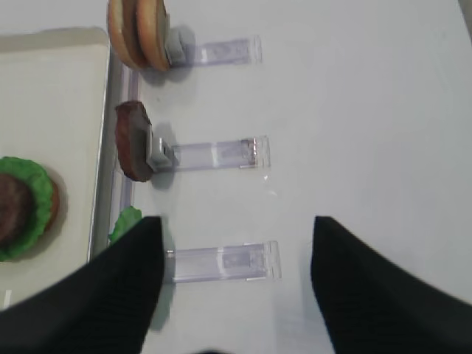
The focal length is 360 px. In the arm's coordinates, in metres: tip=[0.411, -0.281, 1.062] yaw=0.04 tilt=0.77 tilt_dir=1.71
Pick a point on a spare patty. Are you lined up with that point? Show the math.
Spare patty: at (132, 140)
Spot straight below the gripper: (261, 288)
Error right in the image ~ -0.122 m
Error up in the image ~ 0.135 m
Image right, in the arm's axes = (cos(yaw), sin(yaw)) = (cos(0.04), sin(0.04)) = (0.999, 0.040)
Image up, in the arm's axes = (-sin(yaw), cos(yaw)) = (-0.040, 0.999)
Move = error right * image right + error up * image up = -0.122 * (0.999, 0.040) + 0.135 * (-0.040, 0.999) = (-0.127, 0.130) m
Target = tip + move = (0.411, -0.281) + (-0.127, 0.130) = (0.284, -0.151) m
Distance to move = sqrt((-0.127)**2 + 0.130**2) = 0.182 m
Lined up (within 0.02 m)? 0.182 >= 0.02, so no
